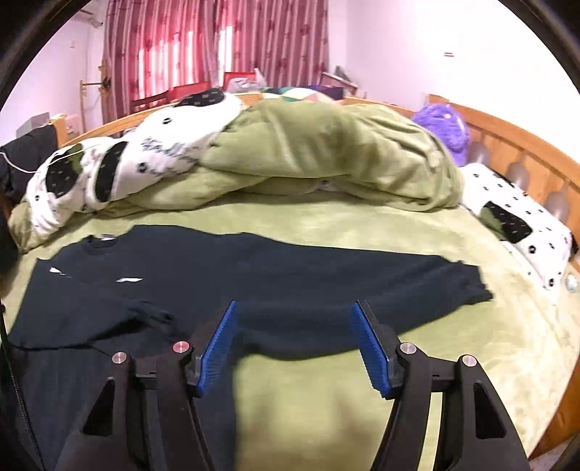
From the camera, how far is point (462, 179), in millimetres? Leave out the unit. 546
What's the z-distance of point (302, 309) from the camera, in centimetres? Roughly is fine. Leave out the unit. 27
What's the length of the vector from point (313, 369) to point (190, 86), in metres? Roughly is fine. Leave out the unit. 2.19
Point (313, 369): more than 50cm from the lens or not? no
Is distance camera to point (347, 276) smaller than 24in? yes
